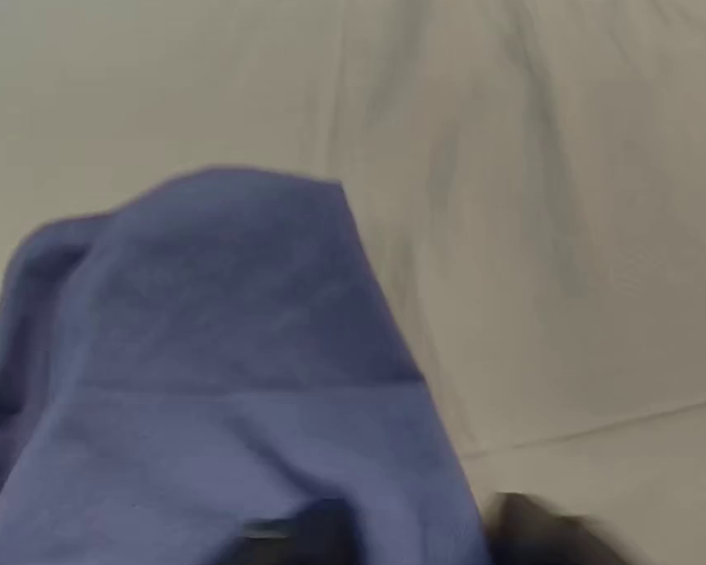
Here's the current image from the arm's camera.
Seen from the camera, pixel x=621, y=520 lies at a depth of 9.6 cm.
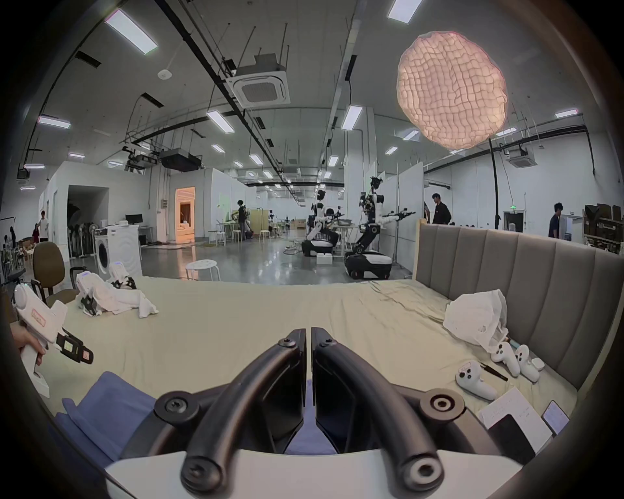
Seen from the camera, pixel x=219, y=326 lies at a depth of 54.6 cm.
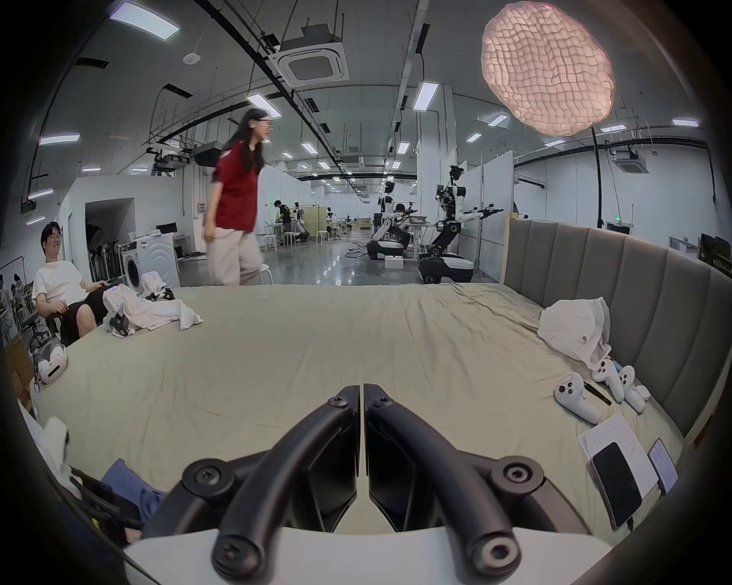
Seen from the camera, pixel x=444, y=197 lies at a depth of 240.6 cm.
